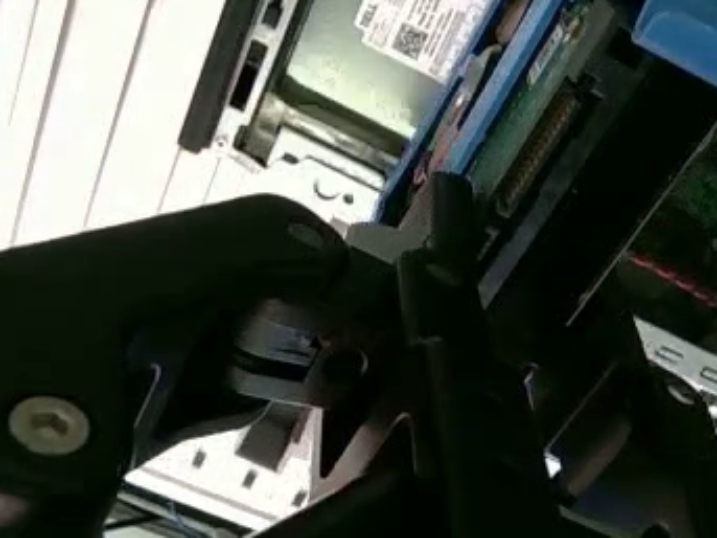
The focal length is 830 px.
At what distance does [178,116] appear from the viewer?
1.626 ft

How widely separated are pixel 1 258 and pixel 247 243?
0.094 feet

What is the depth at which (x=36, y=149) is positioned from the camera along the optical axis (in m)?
0.519

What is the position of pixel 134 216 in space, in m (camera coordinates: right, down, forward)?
(-0.137, -0.031, 0.531)

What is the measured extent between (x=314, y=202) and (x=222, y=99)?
0.049 metres

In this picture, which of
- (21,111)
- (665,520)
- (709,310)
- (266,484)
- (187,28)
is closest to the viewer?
(665,520)

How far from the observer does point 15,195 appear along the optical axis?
1.756ft

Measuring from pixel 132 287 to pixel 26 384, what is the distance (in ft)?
0.061

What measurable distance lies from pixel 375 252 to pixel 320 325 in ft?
0.081

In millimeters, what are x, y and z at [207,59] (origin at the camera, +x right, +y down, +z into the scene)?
(-51, -72, 299)

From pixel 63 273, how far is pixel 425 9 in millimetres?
229

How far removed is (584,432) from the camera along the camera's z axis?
12.5 centimetres

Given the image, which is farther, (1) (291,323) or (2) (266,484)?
(2) (266,484)

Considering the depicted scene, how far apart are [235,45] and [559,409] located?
207 millimetres

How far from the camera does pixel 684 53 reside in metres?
0.114

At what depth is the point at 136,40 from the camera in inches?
18.87

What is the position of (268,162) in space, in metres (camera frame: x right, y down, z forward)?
(-0.032, -0.039, 0.314)

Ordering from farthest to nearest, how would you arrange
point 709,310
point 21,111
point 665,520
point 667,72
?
point 21,111 > point 709,310 > point 667,72 > point 665,520

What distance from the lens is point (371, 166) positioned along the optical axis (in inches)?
12.22

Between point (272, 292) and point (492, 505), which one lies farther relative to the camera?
point (272, 292)

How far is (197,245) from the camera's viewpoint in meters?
0.102

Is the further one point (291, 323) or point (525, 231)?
point (525, 231)

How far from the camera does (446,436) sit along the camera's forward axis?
8.4cm
